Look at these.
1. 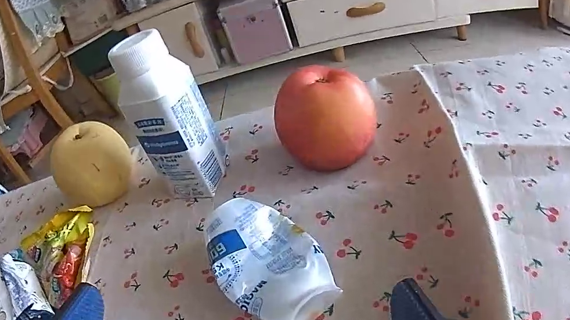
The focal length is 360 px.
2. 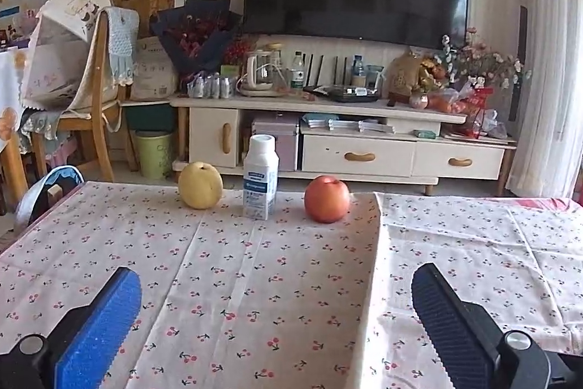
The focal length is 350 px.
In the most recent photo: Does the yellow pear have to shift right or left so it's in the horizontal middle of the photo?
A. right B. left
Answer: A
